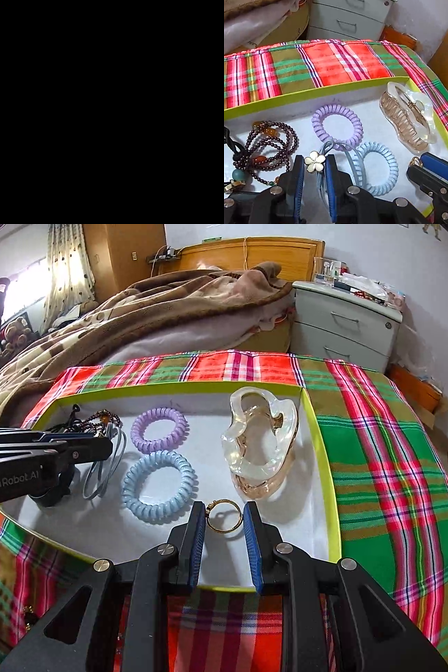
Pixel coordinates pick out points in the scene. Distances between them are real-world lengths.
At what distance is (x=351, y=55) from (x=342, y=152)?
0.17 m

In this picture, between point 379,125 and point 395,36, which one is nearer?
point 379,125

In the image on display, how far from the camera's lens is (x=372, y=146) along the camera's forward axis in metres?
0.16

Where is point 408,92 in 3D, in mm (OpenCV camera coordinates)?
(93, -25, 186)

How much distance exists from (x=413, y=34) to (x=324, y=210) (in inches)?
53.41

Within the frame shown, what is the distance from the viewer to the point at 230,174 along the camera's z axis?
0.11 metres

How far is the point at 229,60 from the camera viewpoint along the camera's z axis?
18.1 centimetres

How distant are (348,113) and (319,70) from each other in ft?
0.25

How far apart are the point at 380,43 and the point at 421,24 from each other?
1.06 meters

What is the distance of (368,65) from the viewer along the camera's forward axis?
24.6cm

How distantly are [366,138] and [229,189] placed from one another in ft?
0.46

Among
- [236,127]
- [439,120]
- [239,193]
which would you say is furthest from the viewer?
[439,120]

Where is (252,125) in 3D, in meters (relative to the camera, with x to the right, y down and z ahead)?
(-0.078, 0.012, 0.133)

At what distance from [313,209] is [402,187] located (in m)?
0.10

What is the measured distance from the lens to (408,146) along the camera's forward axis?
0.567 feet

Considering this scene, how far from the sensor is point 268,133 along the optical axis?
0.444 feet

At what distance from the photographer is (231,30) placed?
0.30m

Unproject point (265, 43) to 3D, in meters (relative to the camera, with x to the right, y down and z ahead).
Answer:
(-0.237, -0.240, 0.471)

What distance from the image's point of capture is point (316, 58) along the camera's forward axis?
0.22 m

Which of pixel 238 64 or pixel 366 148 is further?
pixel 238 64

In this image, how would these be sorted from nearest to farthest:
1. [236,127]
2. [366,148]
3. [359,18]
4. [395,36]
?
[236,127]
[366,148]
[359,18]
[395,36]

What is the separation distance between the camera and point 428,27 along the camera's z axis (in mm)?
984

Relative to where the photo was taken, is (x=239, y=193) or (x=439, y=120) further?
(x=439, y=120)
